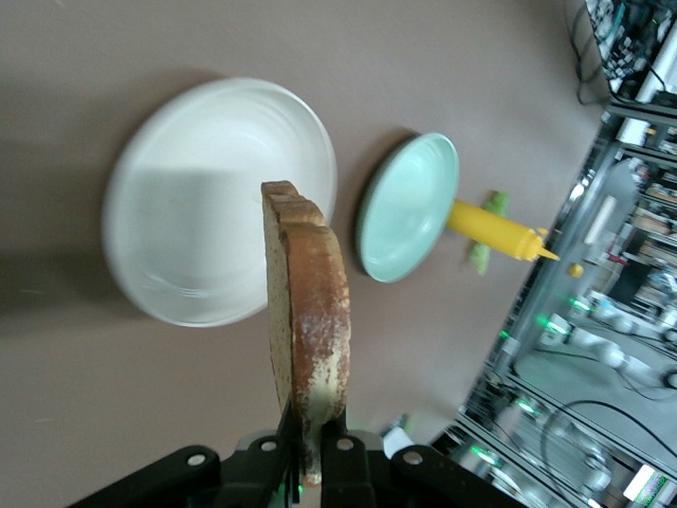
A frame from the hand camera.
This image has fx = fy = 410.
### Distance of the point at (412,280) from the lens?
around 0.685 m

### Distance of the point at (169,290) from the lens?
around 0.317 m

### Distance of the point at (280,424) from the lens?
around 0.133 m

### Distance of the point at (153,195) from the lens?
around 0.277 m

### Distance of the point at (423,376) from the lens?
around 0.983 m

